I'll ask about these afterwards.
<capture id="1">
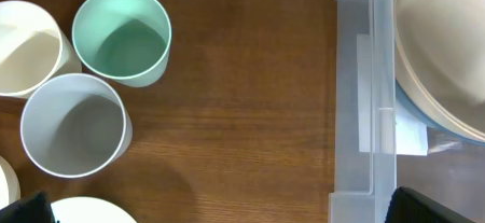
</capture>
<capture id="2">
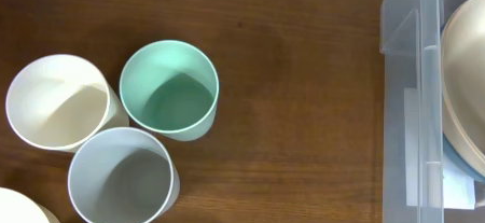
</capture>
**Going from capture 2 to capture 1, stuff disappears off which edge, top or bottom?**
top

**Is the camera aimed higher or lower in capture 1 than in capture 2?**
lower

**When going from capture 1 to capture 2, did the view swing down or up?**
up

